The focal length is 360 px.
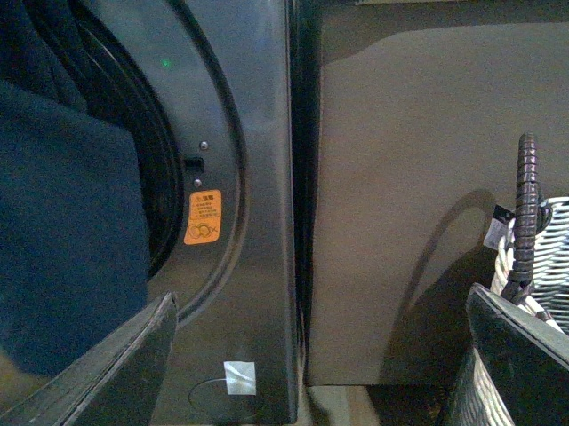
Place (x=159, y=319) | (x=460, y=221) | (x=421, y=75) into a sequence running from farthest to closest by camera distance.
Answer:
(x=460, y=221) → (x=421, y=75) → (x=159, y=319)

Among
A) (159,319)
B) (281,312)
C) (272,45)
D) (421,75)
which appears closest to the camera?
(159,319)

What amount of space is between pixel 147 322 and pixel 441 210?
34.7 centimetres

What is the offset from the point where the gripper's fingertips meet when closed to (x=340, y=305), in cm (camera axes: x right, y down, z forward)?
(6.3, 9.0, 35.0)

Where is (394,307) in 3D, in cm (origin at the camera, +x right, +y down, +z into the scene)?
(13.7, 11.3, 44.3)

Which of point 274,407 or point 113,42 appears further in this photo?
point 274,407

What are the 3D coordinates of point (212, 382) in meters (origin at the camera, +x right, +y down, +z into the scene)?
(-0.099, 0.228, 0.484)

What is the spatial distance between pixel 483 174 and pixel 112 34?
35.0 centimetres

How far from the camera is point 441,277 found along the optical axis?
0.412 meters

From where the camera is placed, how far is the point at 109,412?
6.8 cm

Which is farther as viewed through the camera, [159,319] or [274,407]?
[274,407]

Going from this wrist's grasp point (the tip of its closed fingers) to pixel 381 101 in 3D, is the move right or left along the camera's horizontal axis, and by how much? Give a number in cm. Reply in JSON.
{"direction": "right", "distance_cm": 7.8}

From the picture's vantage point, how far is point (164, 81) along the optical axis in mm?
287

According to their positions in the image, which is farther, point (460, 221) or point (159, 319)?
point (460, 221)

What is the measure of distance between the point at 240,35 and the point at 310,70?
73 millimetres

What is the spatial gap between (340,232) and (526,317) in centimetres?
30.9

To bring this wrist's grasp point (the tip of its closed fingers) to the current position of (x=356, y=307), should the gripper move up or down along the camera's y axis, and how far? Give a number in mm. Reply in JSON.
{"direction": "down", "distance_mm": 92}

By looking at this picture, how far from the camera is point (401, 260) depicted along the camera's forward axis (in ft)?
1.325

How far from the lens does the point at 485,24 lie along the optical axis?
27.9cm

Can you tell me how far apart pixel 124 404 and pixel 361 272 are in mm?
368

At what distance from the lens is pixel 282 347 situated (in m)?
0.447

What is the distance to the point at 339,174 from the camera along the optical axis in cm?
35.4

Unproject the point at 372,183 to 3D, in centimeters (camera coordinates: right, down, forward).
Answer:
(8.8, -3.4, 35.6)

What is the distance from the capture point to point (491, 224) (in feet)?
1.213

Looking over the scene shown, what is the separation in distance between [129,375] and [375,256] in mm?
356

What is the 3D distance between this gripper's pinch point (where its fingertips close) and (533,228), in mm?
192

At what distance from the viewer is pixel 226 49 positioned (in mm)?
271
